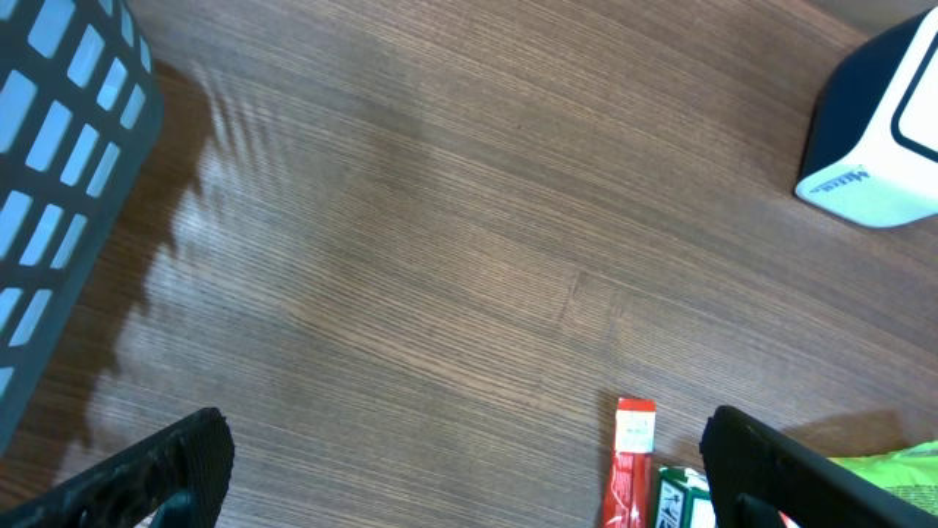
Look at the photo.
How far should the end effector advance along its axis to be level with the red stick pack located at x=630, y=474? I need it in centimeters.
Around 14.0cm forward.
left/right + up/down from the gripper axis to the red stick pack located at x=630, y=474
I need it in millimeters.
You'd move 102mm right and 178mm down.
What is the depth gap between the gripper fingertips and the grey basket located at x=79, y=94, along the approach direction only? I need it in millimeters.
129mm.
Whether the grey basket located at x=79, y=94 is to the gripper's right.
no
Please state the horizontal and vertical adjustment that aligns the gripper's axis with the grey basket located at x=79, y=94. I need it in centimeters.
It's 15.7cm left and 5.0cm up in the gripper's frame.
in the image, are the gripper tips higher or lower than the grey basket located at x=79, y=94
The gripper tips are lower in the image.
